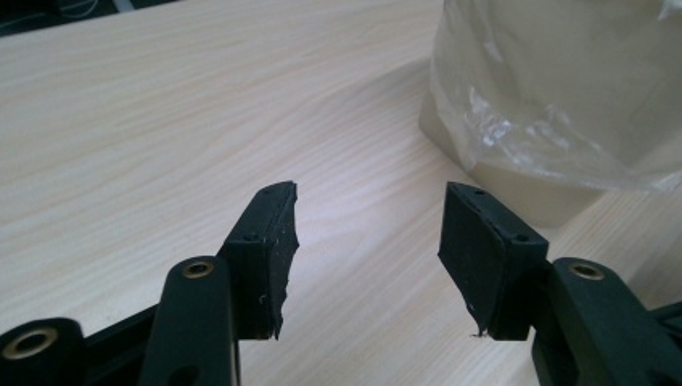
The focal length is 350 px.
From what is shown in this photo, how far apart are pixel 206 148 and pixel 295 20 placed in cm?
21.2

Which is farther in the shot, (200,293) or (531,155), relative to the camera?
(531,155)

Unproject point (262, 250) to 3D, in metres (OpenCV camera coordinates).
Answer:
(-0.016, 0.012, 0.074)

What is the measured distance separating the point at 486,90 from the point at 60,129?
309 mm

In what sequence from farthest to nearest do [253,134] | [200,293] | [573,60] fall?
[253,134]
[573,60]
[200,293]

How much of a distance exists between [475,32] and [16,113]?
0.342m

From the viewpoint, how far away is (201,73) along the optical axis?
0.320 m

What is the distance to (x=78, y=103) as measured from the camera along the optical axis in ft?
0.933

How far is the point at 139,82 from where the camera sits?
305 mm

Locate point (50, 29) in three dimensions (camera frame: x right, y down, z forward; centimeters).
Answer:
(-28.8, -16.2, 34.5)

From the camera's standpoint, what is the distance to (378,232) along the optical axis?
0.779ft

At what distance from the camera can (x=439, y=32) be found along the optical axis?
229mm

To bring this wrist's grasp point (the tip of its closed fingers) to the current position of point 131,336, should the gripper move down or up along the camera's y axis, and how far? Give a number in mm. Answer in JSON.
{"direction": "down", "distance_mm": 20}

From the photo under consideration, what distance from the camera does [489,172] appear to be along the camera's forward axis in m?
0.243

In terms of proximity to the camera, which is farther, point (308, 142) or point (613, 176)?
point (308, 142)

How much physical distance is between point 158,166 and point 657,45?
0.947 ft

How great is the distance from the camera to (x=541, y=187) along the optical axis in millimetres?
217

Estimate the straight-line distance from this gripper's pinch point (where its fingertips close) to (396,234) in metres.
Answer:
0.130

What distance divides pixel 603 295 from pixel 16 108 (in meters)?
0.382

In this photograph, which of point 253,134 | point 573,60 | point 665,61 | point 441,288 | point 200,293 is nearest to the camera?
point 200,293

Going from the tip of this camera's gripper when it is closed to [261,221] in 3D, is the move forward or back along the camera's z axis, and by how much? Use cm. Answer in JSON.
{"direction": "back", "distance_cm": 2.9}

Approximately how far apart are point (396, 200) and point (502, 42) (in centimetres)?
12.0

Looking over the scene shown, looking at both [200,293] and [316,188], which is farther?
[316,188]

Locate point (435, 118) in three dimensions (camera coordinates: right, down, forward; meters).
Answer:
(0.075, -0.058, 0.272)

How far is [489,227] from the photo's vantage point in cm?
8.0

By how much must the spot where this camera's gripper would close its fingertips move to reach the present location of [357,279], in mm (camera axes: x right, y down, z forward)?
(1, 47, 102)

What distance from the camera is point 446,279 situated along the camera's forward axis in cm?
21.9
